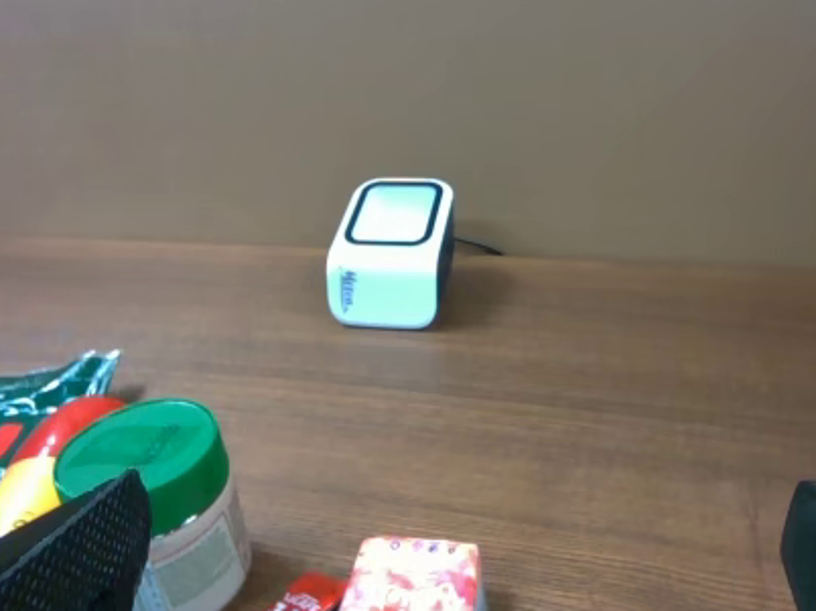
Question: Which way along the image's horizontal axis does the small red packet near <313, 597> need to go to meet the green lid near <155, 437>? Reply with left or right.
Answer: left

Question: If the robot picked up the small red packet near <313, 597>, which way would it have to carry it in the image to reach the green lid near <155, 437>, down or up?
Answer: up

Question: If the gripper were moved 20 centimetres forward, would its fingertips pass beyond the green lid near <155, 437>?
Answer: yep

